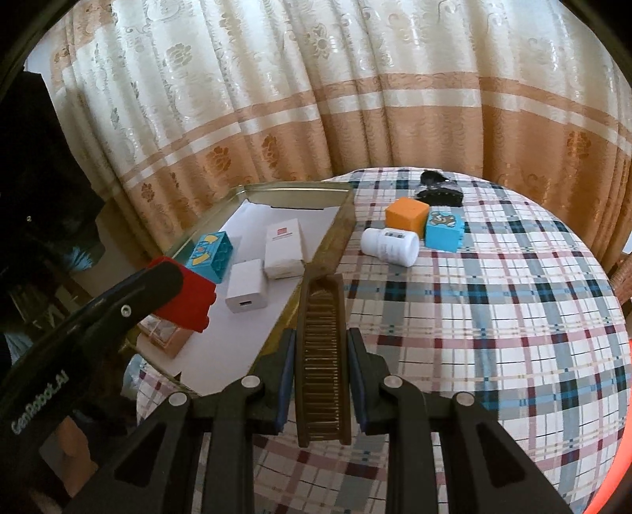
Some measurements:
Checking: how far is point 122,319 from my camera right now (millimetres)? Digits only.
76
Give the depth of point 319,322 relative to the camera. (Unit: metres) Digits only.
0.118
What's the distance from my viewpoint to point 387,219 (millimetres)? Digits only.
262
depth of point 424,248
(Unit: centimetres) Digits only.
25.3
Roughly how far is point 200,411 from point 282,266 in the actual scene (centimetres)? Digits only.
18.4
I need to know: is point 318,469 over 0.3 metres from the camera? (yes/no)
No
